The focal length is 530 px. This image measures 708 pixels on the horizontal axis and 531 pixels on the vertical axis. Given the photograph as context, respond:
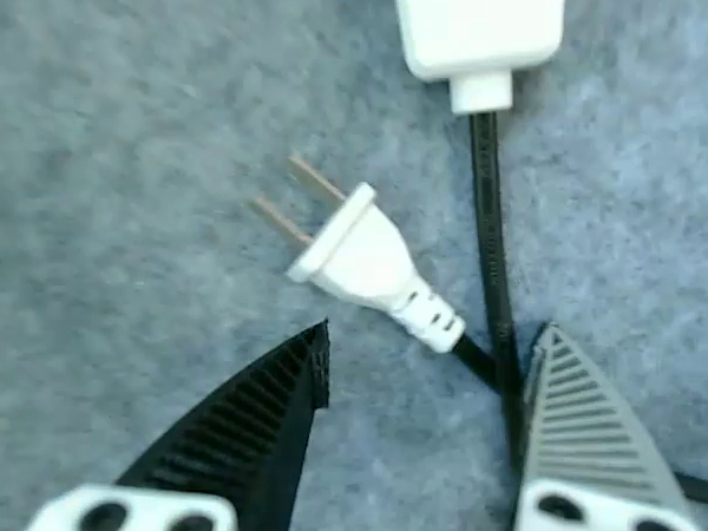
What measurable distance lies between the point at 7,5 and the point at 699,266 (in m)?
0.179

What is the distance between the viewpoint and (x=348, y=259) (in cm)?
11.4

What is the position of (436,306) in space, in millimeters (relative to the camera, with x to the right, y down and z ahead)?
(18, 9, 117)

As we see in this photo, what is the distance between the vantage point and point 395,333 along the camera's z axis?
0.131m

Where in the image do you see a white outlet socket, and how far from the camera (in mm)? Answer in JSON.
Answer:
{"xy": [479, 32], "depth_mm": 105}

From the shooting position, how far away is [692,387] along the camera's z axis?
11.9 centimetres

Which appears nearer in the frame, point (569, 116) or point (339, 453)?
point (569, 116)

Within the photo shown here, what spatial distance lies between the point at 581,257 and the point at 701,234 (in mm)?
25

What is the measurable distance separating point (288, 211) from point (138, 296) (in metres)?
0.048

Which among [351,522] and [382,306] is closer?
[382,306]

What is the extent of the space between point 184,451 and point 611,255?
96 mm

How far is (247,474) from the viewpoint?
0.086 m

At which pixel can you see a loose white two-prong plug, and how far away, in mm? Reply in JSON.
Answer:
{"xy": [362, 260], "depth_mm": 114}

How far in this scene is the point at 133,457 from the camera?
152mm

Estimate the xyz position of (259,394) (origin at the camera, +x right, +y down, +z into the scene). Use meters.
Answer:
(-0.019, 0.025, 0.104)

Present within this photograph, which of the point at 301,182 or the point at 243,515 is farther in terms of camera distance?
the point at 301,182

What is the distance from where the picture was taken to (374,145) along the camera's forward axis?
0.410 feet

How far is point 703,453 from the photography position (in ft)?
0.397

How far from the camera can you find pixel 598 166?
11.6 centimetres
